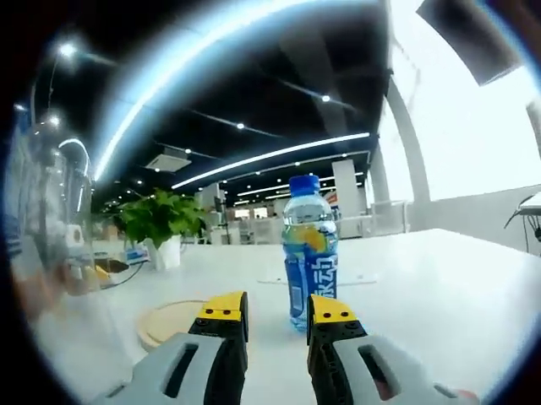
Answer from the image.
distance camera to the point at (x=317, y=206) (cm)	20.5
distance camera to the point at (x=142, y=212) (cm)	48.5
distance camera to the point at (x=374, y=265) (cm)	43.0
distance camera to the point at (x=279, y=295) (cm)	33.8
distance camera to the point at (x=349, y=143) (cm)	413.2
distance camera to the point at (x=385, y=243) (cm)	68.3
